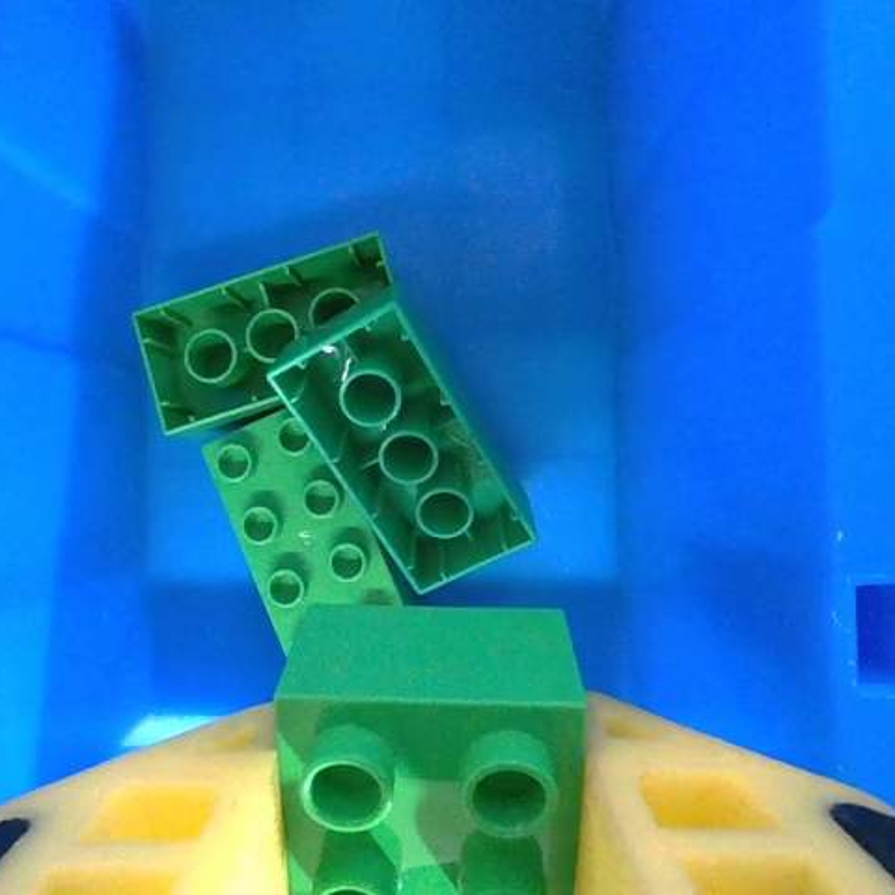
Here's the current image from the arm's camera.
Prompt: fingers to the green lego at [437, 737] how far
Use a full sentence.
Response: The distance from the fingertips to the green lego at [437, 737] is 0.019 metres.

